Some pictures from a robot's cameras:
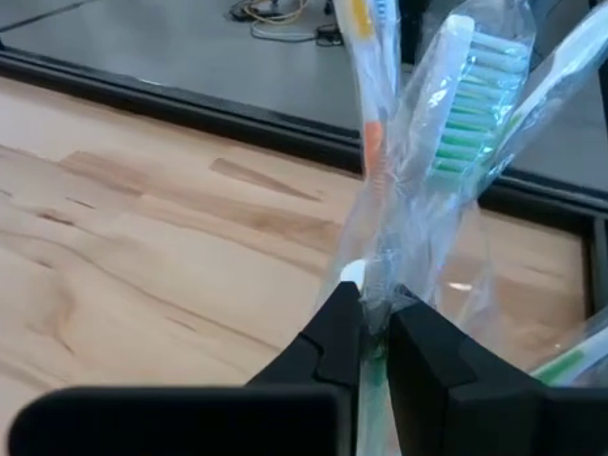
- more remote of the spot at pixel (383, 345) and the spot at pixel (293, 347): the spot at pixel (383, 345)
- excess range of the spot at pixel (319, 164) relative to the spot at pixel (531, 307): 109 mm
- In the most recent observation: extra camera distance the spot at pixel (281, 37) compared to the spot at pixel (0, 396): 2778 mm
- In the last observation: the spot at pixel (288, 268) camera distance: 283 mm
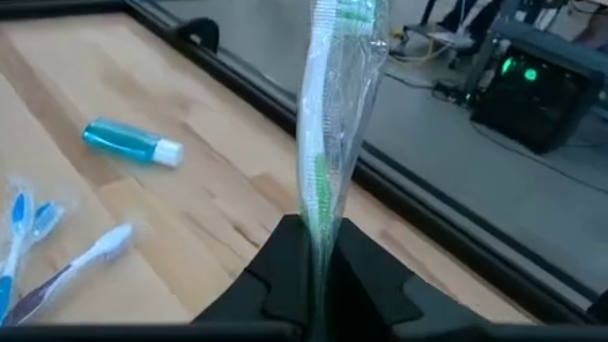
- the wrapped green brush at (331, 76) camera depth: 105 mm
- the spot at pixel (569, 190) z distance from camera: 2410 mm
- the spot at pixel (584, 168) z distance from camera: 2666 mm
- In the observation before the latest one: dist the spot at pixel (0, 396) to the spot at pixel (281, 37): 3124 mm
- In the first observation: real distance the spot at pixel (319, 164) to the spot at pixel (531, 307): 200 mm
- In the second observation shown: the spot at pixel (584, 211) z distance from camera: 2280 mm
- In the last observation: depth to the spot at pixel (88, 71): 515 mm
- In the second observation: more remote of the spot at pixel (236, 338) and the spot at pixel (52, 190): the spot at pixel (52, 190)
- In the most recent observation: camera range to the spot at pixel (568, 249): 1980 mm
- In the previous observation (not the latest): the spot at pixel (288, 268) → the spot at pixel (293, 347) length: 212 mm
